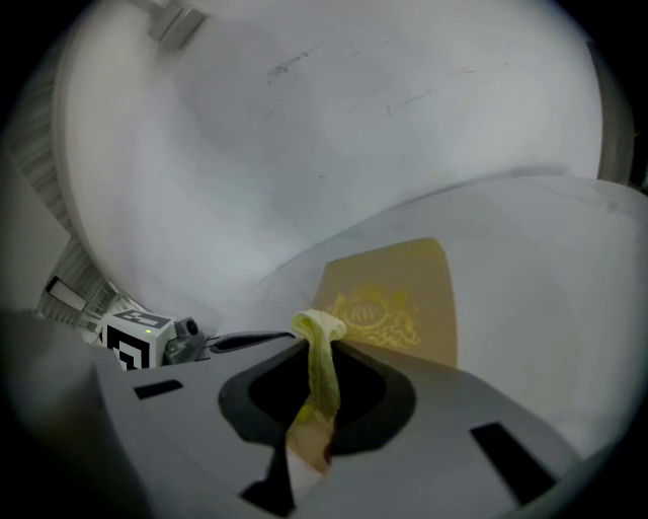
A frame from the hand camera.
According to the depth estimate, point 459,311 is 0.117 m from the camera.
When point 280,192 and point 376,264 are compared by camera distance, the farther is point 280,192.
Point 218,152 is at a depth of 0.231 m.
